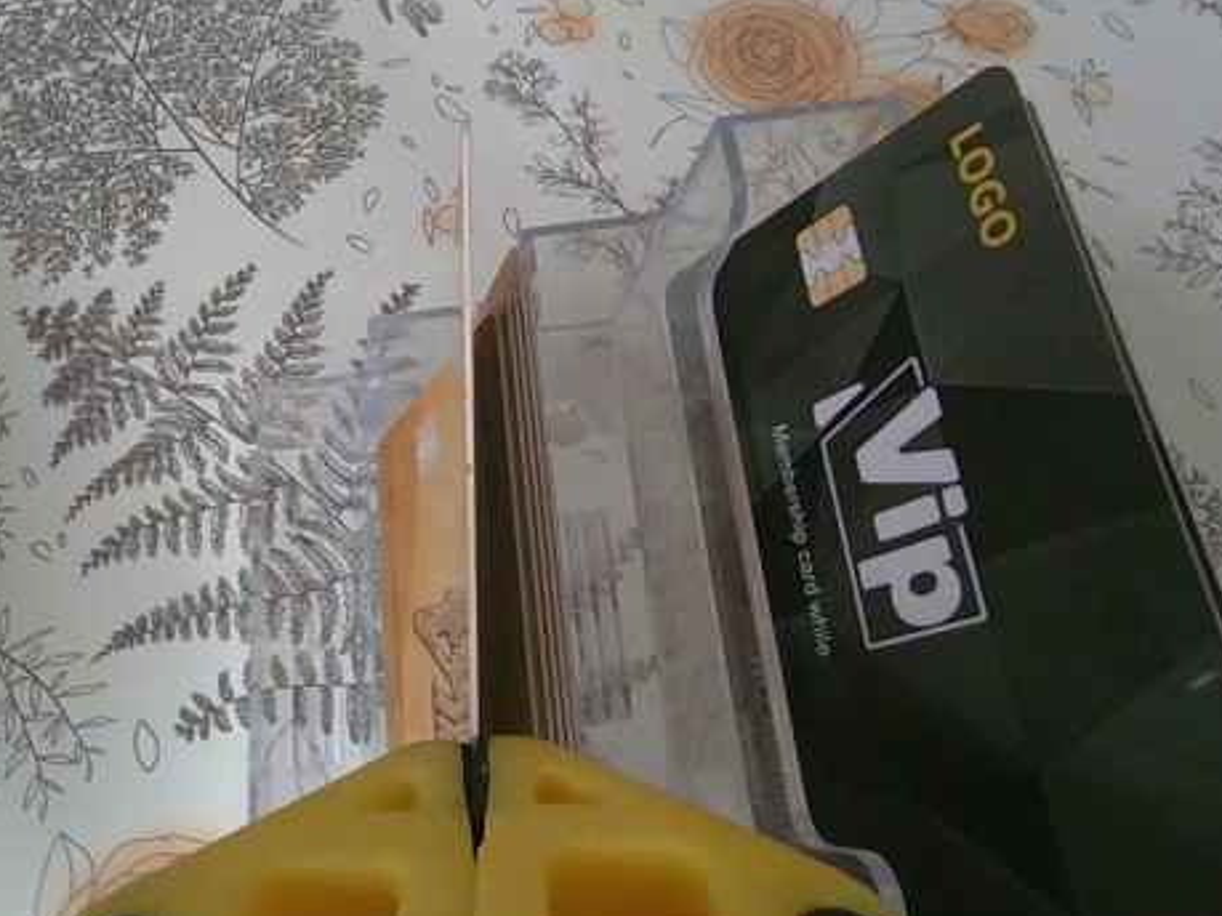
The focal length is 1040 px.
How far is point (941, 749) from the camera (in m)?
0.10
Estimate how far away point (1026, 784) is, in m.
0.10
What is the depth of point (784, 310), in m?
0.13
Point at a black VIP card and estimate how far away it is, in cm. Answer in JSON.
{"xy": [1028, 720], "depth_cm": 9.8}
